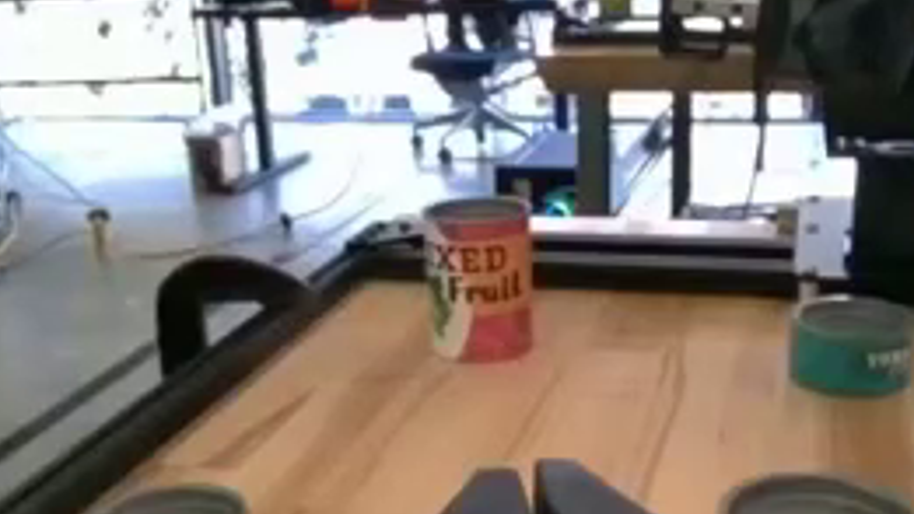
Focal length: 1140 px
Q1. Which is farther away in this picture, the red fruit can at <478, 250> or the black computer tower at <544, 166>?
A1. The black computer tower

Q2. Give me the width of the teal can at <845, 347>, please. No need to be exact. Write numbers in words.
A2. Fifty-nine millimetres

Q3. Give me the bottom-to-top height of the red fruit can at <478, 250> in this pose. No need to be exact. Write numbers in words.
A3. Seventy-six millimetres

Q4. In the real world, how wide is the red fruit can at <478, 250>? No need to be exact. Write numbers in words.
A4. Sixty millimetres

